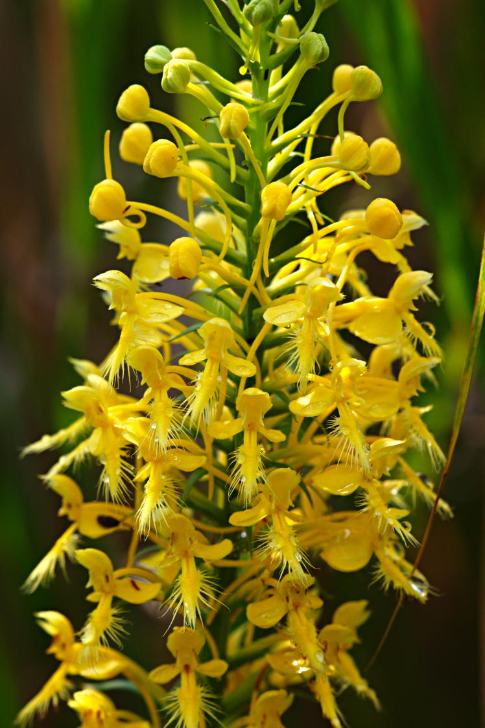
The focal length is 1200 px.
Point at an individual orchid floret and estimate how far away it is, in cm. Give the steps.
Pixel: (157, 474)
Edges: (149, 420), (157, 529)
Size in pixels = √((157 − 149)² + (529 − 420)²) = 109 px
Physical size ≈ 1.8 cm
Distance from the camera = focal length × physical size ÷ size in pixels = 1200 × 1.8 ÷ 109 = 19.8 cm
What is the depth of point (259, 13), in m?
0.202
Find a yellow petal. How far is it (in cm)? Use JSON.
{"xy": [338, 480], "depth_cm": 20.6}
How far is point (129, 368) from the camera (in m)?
0.205
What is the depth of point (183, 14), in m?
0.273
